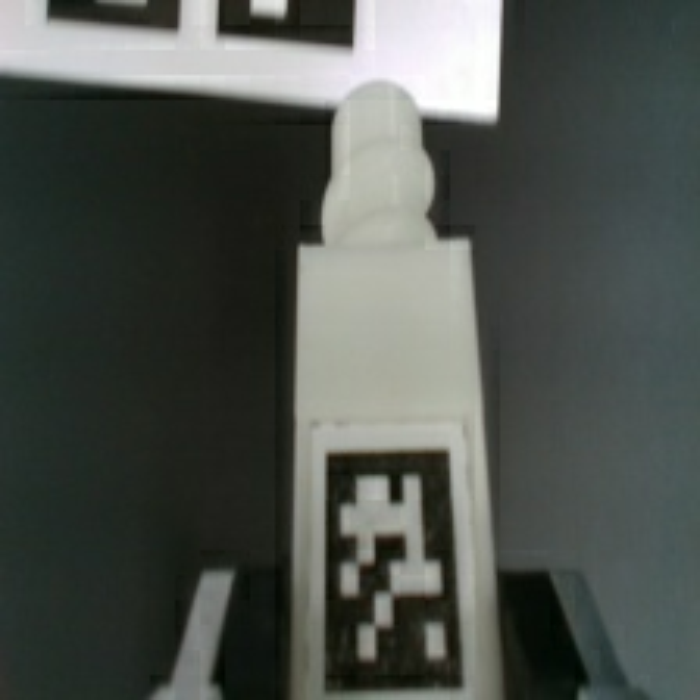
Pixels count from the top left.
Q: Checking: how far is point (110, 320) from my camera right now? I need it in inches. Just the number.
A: 6.7
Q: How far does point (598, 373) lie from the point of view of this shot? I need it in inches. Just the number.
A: 6.5
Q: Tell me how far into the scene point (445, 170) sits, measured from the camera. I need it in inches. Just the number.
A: 6.6
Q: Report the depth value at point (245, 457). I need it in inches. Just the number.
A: 6.6
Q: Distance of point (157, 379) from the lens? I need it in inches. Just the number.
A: 6.6
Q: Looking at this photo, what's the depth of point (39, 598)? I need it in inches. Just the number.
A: 6.6
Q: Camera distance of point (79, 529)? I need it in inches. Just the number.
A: 6.6
